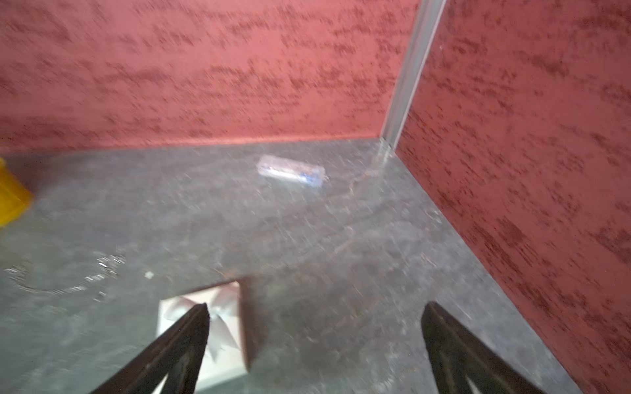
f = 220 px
**Question:** Measure how far the bow seen at column 224, row 305 is from the gripper's fingertips.
**Answer:** Roughly 15.2 cm.

